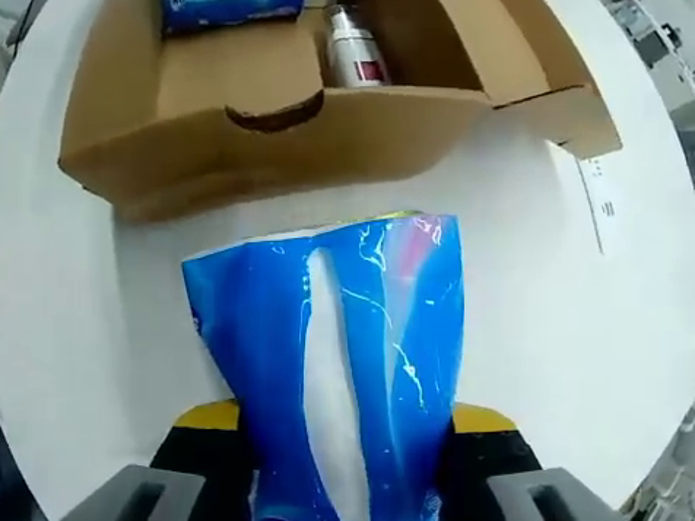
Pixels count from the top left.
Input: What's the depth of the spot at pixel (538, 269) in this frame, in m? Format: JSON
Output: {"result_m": 0.195}
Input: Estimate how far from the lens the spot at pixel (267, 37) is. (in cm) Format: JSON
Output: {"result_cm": 17.2}
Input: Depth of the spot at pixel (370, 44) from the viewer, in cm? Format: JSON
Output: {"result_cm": 15.3}
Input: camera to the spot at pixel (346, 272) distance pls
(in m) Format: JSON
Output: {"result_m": 0.077}
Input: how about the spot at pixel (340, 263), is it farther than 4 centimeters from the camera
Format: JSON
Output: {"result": true}
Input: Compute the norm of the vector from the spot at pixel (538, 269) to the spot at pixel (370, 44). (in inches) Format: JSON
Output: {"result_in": 7.5}
